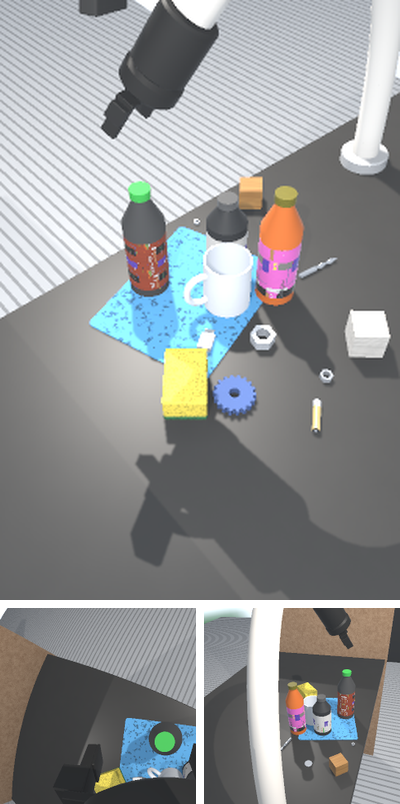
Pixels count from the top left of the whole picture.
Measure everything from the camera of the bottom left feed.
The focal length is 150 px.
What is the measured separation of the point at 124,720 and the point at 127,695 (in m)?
0.072

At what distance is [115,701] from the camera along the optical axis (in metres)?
0.442

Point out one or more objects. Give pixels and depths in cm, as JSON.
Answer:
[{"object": "bottle", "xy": [165, 738], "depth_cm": 19.7}, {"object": "sponge", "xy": [109, 779], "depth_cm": 37.6}]

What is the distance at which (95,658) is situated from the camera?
1444 millimetres

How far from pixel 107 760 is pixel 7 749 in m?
0.477

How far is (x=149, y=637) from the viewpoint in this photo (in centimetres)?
123.1

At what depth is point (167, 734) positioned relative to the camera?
7.74 inches

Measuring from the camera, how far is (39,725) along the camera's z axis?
0.576 metres

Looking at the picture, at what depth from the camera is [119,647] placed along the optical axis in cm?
134.7

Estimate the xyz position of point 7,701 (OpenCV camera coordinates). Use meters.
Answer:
(-0.362, -0.025, 0.532)

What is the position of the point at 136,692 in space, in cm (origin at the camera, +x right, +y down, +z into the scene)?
(10.8, -3.8, 41.6)

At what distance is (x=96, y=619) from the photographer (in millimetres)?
1529

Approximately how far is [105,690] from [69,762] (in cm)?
26.7

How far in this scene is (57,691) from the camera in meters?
0.549
